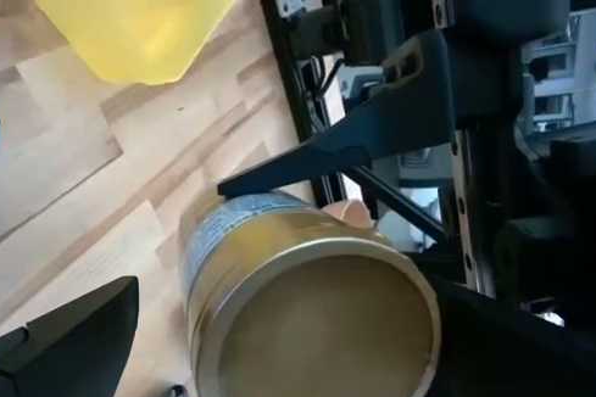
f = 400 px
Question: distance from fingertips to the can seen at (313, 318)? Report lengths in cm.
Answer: 2 centimeters.

